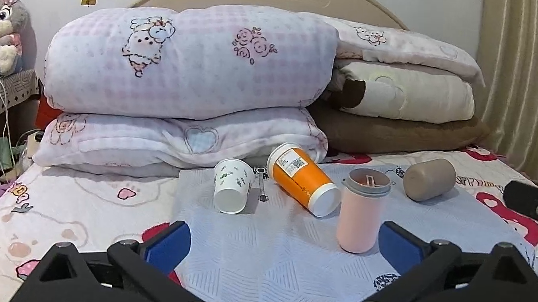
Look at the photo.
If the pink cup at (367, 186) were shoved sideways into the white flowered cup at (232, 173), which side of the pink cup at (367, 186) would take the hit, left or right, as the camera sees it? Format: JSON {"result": "left"}
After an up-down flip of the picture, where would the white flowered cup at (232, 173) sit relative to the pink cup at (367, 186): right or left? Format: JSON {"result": "left"}
